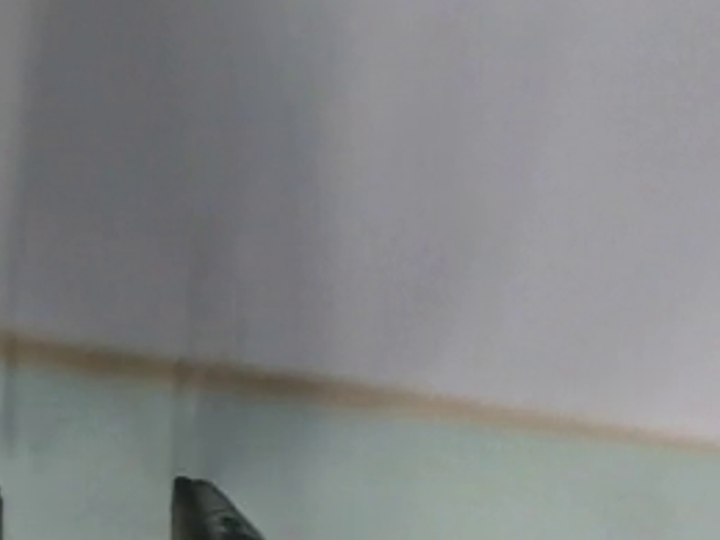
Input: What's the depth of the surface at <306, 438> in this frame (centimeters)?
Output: Its depth is about 14.9 cm.
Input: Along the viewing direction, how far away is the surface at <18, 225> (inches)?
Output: Depth: 5.5 in.
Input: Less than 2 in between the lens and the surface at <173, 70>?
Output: no
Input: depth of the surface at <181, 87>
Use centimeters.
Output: That's 13.8 cm.
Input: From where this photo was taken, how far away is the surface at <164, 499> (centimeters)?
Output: The camera is 15.0 cm from the surface at <164, 499>.
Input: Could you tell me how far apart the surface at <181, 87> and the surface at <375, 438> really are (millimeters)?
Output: 48 mm or so.
